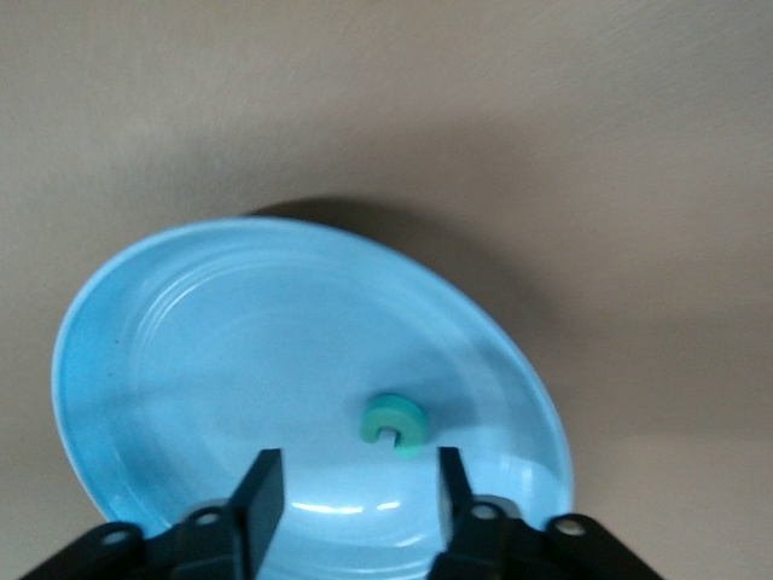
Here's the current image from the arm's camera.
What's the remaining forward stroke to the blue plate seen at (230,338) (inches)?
0.8 in
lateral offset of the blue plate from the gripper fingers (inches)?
2.0 in to the left
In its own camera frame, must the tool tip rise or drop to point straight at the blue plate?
up
